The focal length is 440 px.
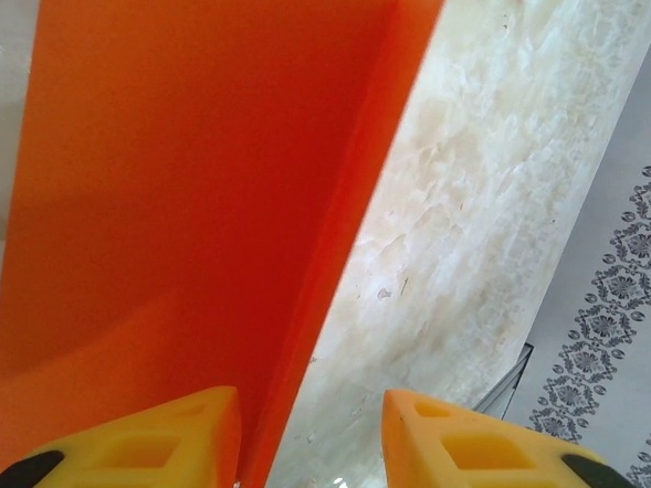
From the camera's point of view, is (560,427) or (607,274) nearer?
(607,274)

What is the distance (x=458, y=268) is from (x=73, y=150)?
0.242 metres

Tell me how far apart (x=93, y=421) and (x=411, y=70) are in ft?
0.459

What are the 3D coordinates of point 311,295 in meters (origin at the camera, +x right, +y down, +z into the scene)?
(-0.005, 0.019, 0.162)

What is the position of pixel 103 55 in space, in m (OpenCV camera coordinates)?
(-0.042, -0.036, 0.081)

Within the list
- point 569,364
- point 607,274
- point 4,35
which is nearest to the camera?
point 4,35

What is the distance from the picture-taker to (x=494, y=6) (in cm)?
19.0

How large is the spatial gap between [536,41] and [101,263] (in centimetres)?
24.7

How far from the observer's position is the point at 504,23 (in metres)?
0.204

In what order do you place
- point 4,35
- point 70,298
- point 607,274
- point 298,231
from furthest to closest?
point 607,274, point 298,231, point 70,298, point 4,35

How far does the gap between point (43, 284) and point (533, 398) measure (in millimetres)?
743

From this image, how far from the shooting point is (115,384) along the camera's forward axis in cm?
11.1

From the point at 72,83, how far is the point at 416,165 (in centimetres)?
14.1

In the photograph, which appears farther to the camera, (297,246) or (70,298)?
(297,246)

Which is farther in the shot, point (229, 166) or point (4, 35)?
point (229, 166)

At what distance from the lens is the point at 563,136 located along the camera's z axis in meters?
0.351

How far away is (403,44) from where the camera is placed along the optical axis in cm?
14.0

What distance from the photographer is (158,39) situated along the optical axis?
88 mm

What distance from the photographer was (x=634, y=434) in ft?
1.994

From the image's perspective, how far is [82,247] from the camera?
9.1 cm

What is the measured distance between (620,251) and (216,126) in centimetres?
62.6

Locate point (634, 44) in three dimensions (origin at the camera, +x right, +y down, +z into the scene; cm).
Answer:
(29.2, -18.8, 42.0)

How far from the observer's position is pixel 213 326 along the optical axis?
13.1 centimetres
